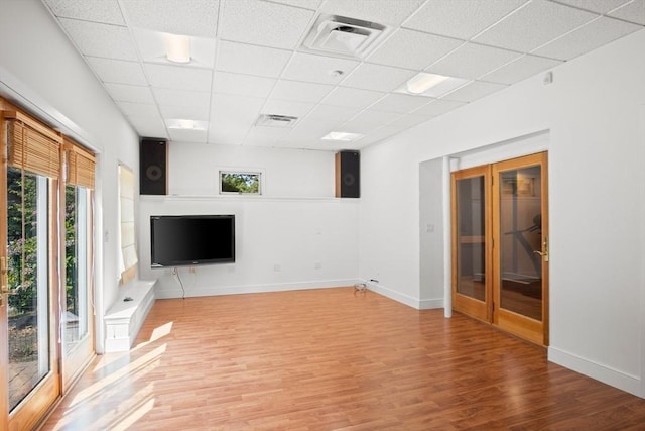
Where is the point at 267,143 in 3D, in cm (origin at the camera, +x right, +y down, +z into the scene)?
(-103, -134, 688)

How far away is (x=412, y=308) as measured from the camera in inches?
223

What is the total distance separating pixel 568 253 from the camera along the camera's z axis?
3.42 metres

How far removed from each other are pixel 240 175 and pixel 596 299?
5833mm

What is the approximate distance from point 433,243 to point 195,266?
13.6ft

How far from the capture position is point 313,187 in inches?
297

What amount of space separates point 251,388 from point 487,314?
10.7 ft

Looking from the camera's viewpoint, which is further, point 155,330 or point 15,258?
point 155,330

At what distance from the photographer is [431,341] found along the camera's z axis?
416cm

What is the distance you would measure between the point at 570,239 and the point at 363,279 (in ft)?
14.7

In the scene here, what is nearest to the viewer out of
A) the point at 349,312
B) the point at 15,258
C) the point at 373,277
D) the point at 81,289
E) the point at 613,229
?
the point at 15,258

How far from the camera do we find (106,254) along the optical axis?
395 cm

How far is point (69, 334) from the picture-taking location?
126 inches

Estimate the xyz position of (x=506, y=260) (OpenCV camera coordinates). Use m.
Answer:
(2.26, 0.56, 4.52)

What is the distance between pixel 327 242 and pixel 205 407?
4.96 meters

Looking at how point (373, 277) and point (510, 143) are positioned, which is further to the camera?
point (373, 277)

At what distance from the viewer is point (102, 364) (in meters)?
3.51

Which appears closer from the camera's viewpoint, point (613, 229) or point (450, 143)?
point (613, 229)

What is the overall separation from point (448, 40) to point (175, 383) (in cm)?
363

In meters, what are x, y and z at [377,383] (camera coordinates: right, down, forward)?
(0.46, 1.42, 3.11)

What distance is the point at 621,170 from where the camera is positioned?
2.97 meters

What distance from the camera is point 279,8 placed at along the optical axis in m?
2.50

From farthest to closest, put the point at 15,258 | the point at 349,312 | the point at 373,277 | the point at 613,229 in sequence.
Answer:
the point at 373,277 → the point at 349,312 → the point at 613,229 → the point at 15,258
